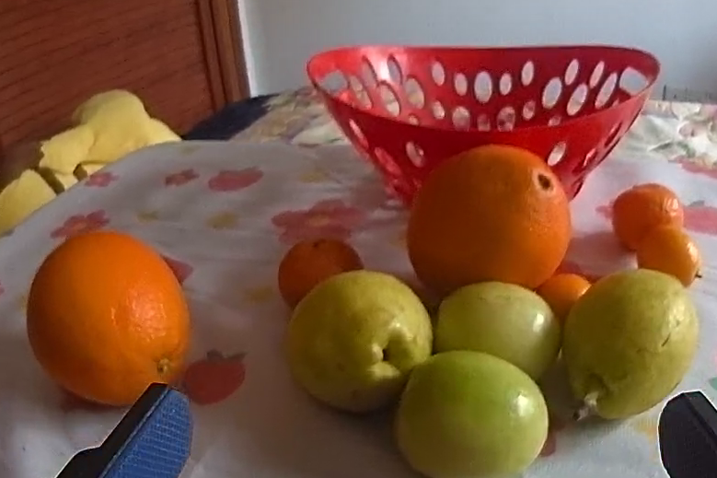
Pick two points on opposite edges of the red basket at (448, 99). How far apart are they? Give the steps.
Physical size ≈ 17.8 cm
Edges: (338, 124), (633, 122)
Size in pixels = √((633 - 338)² + (124 - 122)²) = 295 px
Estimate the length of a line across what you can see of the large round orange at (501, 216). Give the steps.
Physical size ≈ 7.8 cm
Edges: (409, 224), (568, 211)
Size in pixels = √((568 - 409)² + (224 - 211)²) = 160 px
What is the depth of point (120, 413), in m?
0.231
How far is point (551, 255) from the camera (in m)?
0.256
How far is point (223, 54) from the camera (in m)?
1.342
